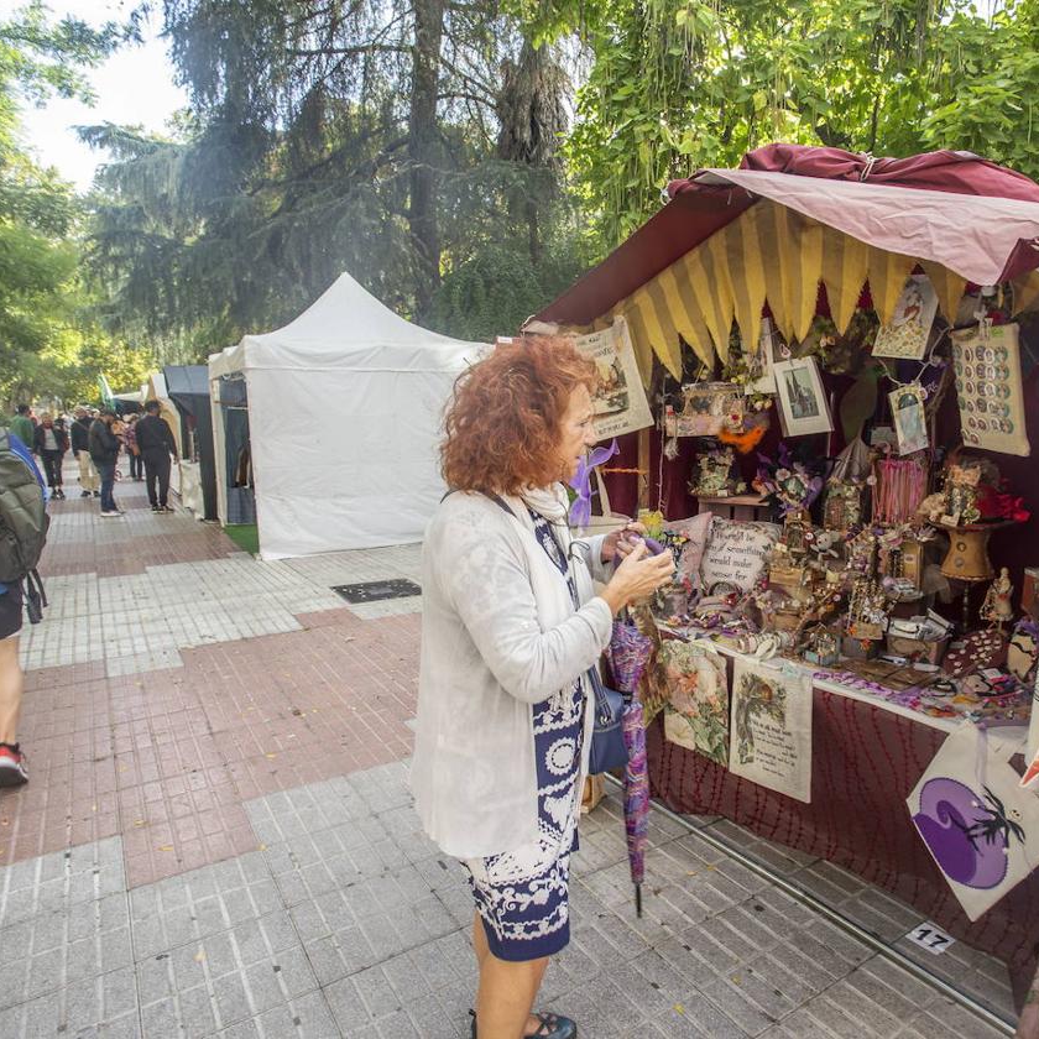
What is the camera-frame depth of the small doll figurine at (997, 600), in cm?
248.5
